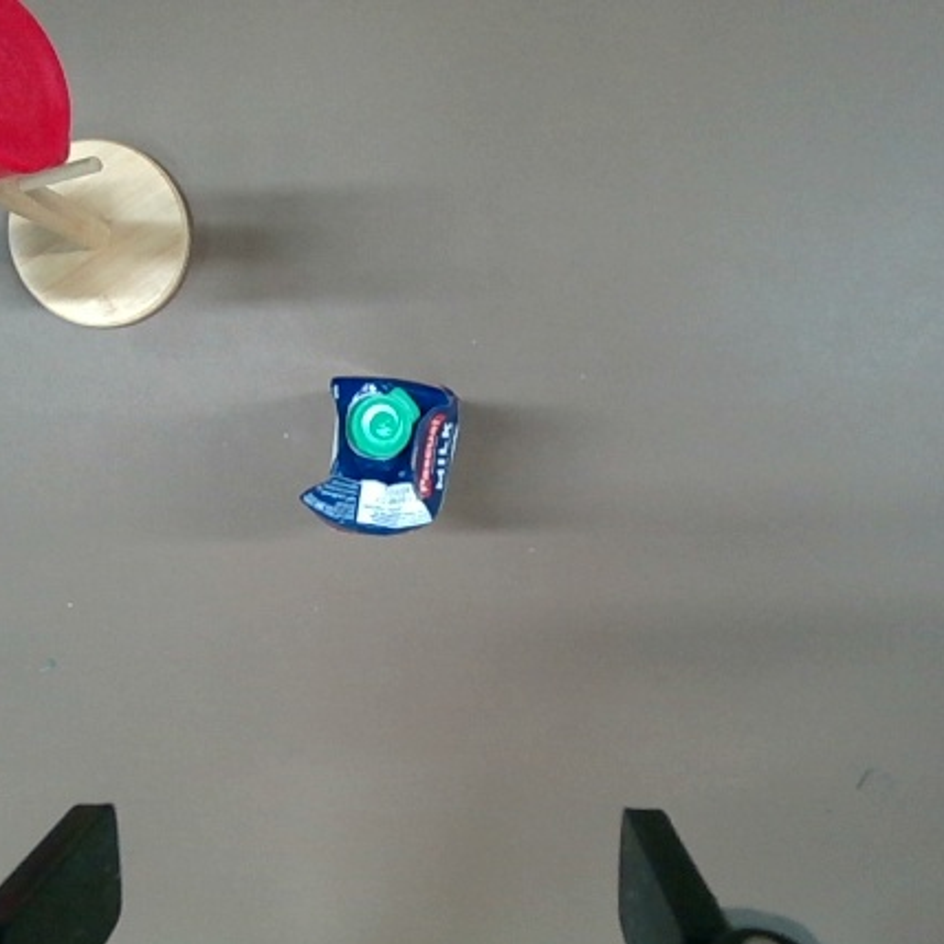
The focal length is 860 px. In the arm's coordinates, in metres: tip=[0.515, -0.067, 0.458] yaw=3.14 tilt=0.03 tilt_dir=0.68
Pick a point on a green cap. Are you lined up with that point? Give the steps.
Green cap: at (383, 419)
Spot straight below the gripper: (426, 553)
Gap right in the picture: about -0.013 m
Gap up in the picture: about 0.092 m
Picture right, in the arm's axes = (cos(yaw), sin(yaw)) = (cos(3.14), sin(3.14)) = (-1.000, 0.002)
Picture up, in the arm's axes = (-sin(yaw), cos(yaw)) = (-0.002, -1.000)
Move = gap right * picture right + gap up * picture up = -0.013 * (-1.000, 0.002) + 0.092 * (-0.002, -1.000) = (0.013, -0.092) m
Target = tip + move = (0.515, -0.067) + (0.013, -0.092) = (0.528, -0.159) m
Distance to move = sqrt(0.013^2 + (-0.092)^2) = 0.093 m
Lined up (within 0.02 m)? 0.093 >= 0.02, so no
